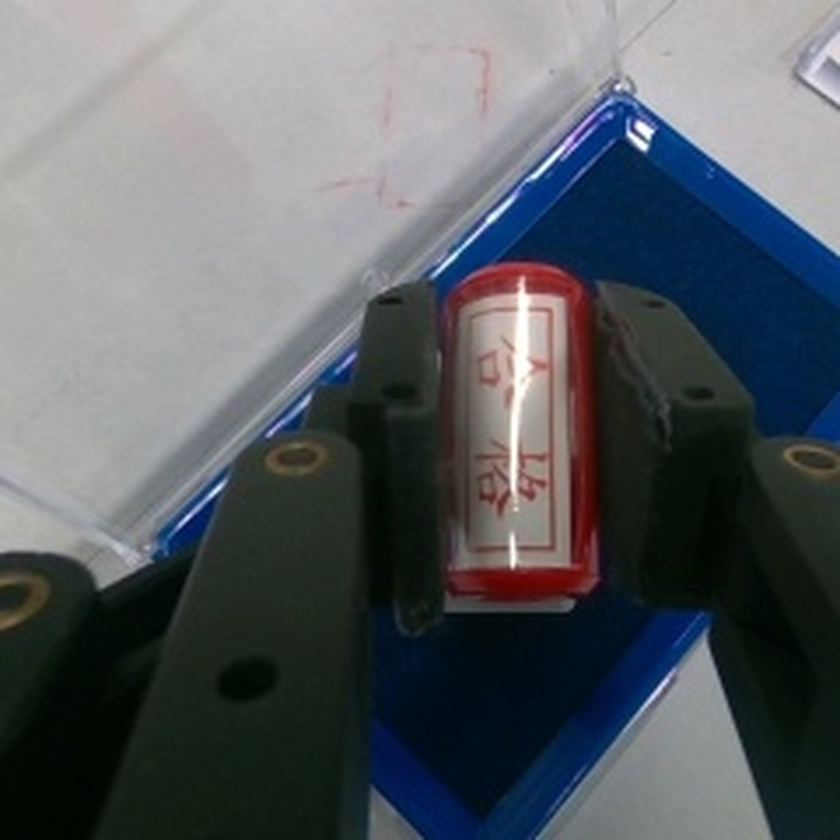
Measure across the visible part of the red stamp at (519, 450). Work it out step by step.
Physical size ≈ 4.9 cm
Opposite edges: (516, 263), (522, 610)
Apparent size = √((522 − 516)² + (610 − 263)²) = 347 px
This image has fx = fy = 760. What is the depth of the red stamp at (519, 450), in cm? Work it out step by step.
Distance = focal length × physical size / apparent size = 760 × 4.9 / 347 = 10.7 cm
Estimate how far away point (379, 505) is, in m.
0.088
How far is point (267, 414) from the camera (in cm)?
15.8
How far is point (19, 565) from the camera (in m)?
0.066
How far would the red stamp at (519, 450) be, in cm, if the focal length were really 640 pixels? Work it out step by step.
Distance = focal length × physical size / apparent size = 640 × 4.9 / 347 = 9.0 cm
